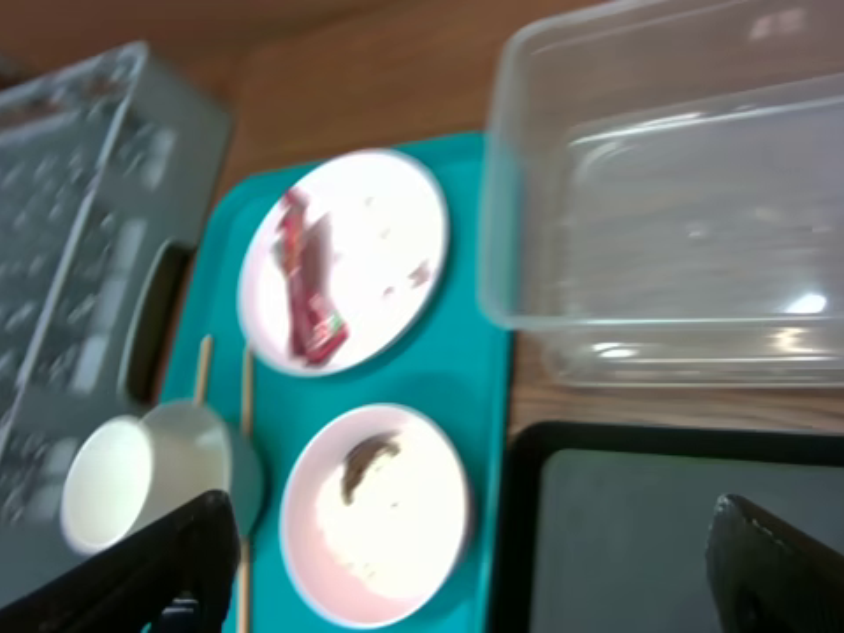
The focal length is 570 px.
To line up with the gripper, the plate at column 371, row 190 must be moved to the right in this image.
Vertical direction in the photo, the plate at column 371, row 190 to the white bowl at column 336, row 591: down.
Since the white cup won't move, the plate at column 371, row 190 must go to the left in the image to meet it.
